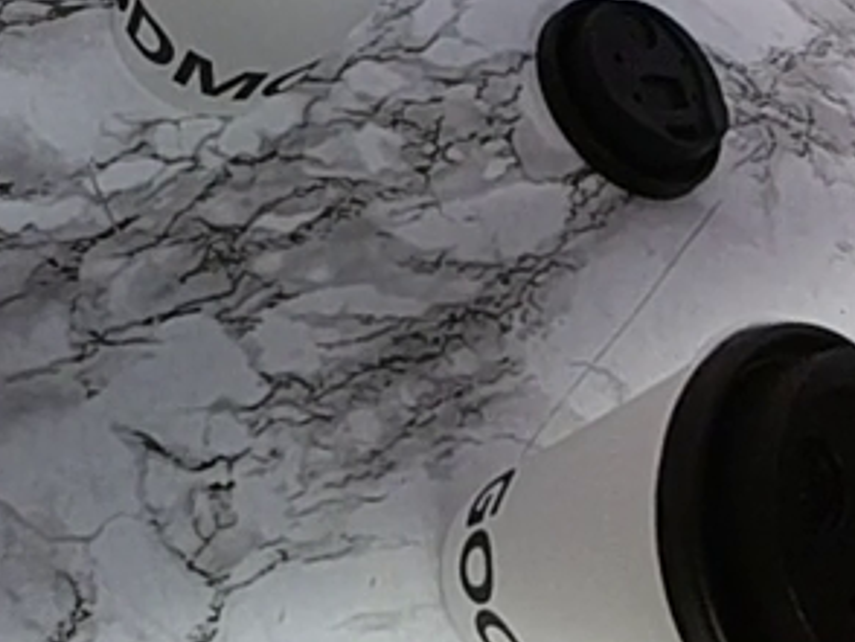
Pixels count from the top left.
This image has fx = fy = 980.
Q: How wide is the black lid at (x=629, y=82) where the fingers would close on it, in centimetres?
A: 8.8 centimetres
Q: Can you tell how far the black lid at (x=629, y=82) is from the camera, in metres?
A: 0.363 metres
